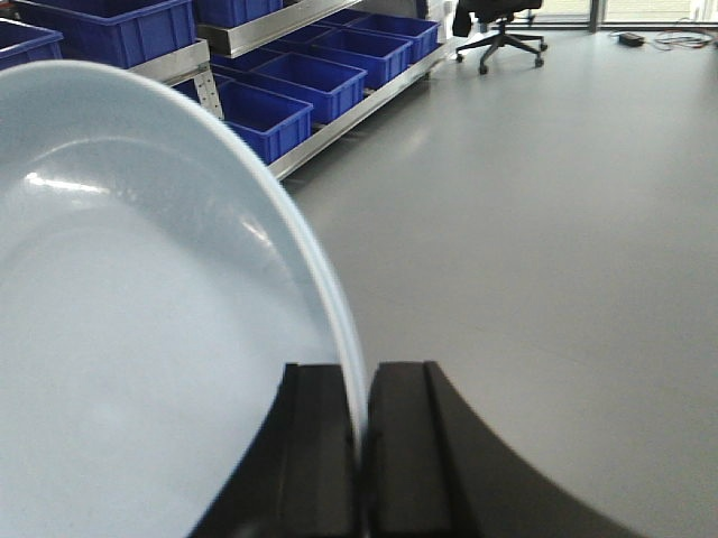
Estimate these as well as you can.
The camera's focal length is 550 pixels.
1. Determine whether the plate at 136,337 is located at a distance greater than 9 cm from the camera. Reply YES or NO.
YES
2. What is the depth value of the spot at 241,299?
Around 14.3 cm.
3. Compute the depth of the spot at 274,451 in camera coordinates.
I'd say 8.5 cm.
